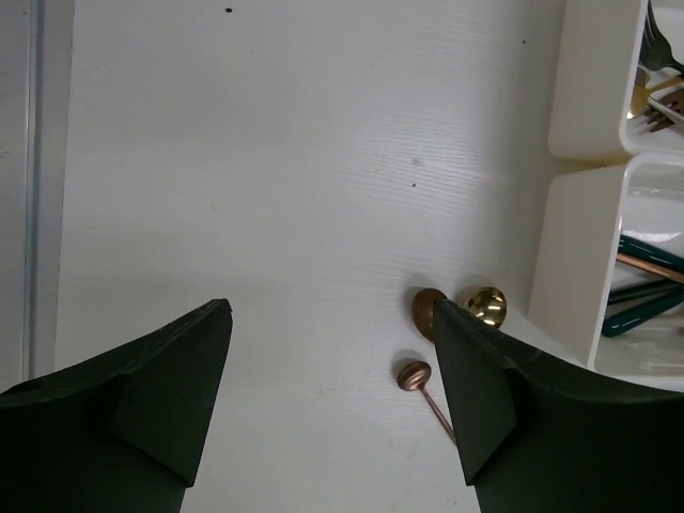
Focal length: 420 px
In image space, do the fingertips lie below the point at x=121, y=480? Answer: No.
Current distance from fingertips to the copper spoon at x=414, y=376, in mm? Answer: approx 202 mm
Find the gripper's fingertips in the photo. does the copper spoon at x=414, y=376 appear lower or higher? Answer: In the photo, the copper spoon at x=414, y=376 appears lower than the gripper's fingertips.
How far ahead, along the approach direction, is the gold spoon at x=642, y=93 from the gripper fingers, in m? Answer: Close to 0.213 m.
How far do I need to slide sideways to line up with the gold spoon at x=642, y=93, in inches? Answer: About 9.1 in to the right, I think.
